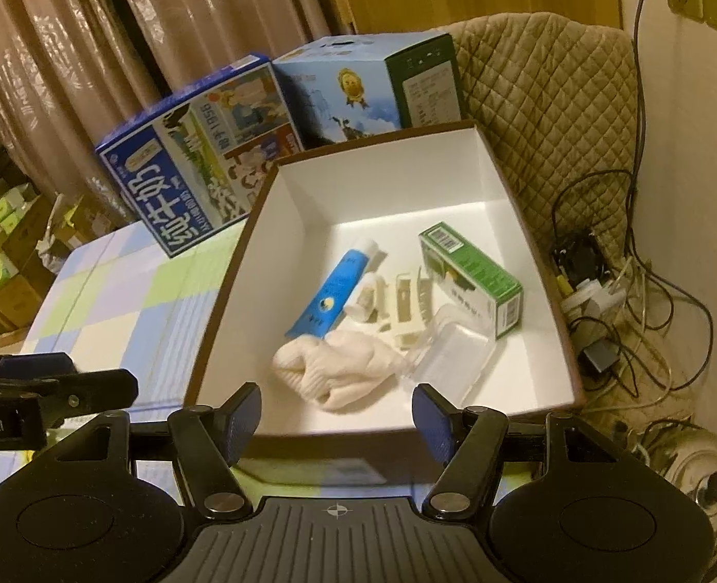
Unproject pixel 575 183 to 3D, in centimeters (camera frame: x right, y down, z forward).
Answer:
(40.7, -20.1, 62.2)

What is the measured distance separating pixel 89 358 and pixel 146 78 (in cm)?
129.4

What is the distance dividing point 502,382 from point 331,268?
243 mm

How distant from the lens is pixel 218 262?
0.539 meters

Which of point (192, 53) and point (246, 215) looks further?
point (192, 53)

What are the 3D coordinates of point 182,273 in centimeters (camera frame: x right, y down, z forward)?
(-26.9, -2.9, 54.9)

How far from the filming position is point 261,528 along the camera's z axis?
0.164 feet

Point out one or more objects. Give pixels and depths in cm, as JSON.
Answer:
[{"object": "box", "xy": [534, 262], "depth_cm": 25.5}]

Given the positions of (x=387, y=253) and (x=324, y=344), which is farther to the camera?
(x=387, y=253)

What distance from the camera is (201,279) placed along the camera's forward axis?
0.526 m

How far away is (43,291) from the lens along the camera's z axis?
41.93 inches

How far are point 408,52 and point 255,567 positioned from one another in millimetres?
465

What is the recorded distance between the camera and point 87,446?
6.4 cm

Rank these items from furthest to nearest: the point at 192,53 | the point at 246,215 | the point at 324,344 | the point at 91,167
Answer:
1. the point at 91,167
2. the point at 192,53
3. the point at 246,215
4. the point at 324,344

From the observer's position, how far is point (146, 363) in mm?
440

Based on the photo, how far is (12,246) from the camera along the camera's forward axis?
0.947 meters

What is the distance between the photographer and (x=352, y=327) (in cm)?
39.6

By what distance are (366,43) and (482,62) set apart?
203 mm
